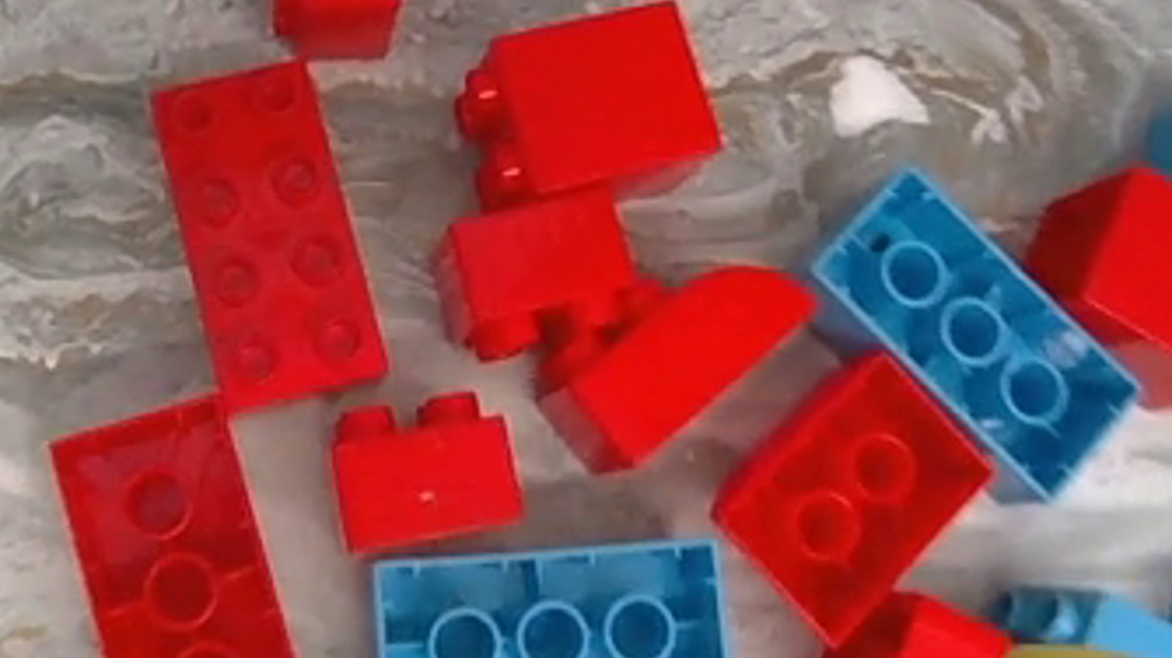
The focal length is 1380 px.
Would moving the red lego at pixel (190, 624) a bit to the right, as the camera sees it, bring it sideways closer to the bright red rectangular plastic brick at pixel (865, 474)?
yes
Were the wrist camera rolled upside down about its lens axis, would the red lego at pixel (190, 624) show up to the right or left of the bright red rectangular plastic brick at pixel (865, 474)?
right
